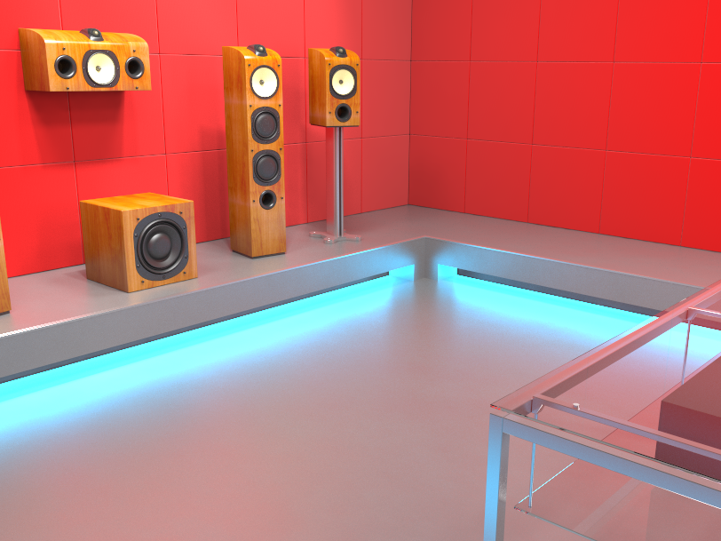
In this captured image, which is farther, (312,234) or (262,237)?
(312,234)

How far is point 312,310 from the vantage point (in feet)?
13.2

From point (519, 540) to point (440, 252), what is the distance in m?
2.64

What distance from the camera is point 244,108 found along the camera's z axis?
3880mm

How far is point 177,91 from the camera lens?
4.15 m

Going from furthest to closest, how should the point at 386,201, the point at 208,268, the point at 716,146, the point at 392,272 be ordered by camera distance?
the point at 386,201
the point at 392,272
the point at 716,146
the point at 208,268

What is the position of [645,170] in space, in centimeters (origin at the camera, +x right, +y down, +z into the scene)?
(163, -57, 445)

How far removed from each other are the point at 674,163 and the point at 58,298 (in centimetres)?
325

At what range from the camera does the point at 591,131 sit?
15.2 feet

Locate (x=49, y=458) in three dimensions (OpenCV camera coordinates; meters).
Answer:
(-0.98, 0.59, 2.51)

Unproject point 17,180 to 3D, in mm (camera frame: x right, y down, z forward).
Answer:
(-1541, -402, 3627)

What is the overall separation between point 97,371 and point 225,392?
591 mm

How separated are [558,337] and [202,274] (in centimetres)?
170

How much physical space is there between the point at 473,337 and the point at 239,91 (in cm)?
165

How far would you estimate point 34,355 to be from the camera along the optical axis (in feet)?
9.78

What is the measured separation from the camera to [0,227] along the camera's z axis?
3.07 m

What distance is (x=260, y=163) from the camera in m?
3.96

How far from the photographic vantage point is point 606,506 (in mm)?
1320

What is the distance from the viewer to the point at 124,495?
2292 millimetres

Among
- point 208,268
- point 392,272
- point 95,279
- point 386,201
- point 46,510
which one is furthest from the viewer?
point 386,201

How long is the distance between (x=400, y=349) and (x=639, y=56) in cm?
226

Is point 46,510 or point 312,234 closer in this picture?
point 46,510
